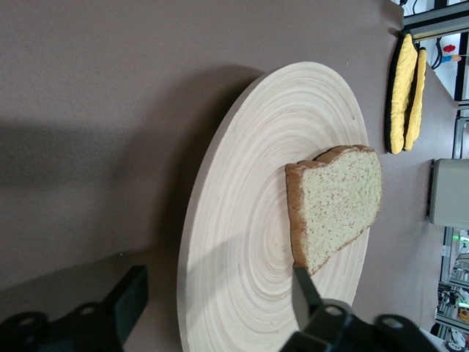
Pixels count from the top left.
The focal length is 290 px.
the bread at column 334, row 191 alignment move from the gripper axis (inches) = right 4.4 / up 1.5
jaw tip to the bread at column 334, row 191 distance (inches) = 7.0
